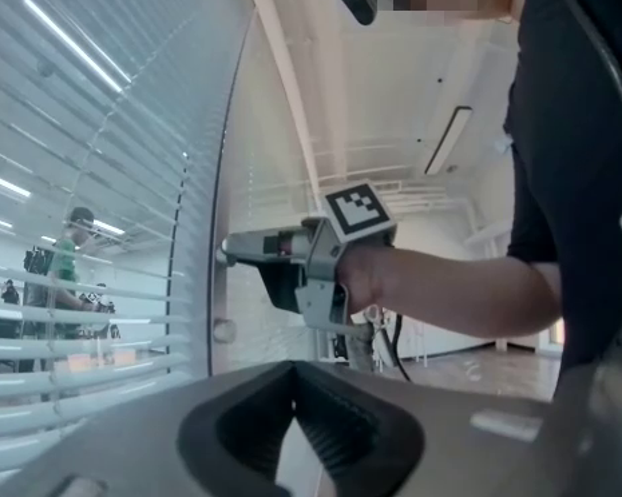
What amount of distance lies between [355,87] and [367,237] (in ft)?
8.860

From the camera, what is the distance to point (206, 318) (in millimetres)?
205

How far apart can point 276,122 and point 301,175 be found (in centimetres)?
58.2

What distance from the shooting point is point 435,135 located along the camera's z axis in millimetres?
2672

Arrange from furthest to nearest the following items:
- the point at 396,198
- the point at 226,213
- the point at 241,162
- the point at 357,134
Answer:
the point at 396,198 → the point at 357,134 → the point at 241,162 → the point at 226,213

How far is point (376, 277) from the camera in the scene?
19.5cm

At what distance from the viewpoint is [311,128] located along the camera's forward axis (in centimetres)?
267.1

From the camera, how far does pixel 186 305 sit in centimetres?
19.5

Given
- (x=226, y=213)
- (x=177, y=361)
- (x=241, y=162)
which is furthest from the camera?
(x=241, y=162)

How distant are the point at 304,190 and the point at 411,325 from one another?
3.113 m

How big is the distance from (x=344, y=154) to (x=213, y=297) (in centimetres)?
337.2

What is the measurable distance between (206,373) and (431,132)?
3631 millimetres

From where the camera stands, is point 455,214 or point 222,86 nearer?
point 222,86

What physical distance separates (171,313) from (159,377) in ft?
0.220

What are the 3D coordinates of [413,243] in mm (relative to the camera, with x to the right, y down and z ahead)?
(1935, -103, 3680)

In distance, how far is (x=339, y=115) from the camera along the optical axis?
2460 millimetres

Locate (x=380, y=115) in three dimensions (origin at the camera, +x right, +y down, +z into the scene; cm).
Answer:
(96.6, -177.8, 245.3)

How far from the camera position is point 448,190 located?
3.344 m

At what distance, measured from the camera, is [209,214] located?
24.8cm

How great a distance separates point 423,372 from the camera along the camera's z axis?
272.2cm

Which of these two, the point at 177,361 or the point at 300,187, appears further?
the point at 300,187

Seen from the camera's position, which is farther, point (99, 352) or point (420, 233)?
point (420, 233)

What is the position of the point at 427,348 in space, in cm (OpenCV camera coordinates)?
(207.6, 168.6, 311.5)
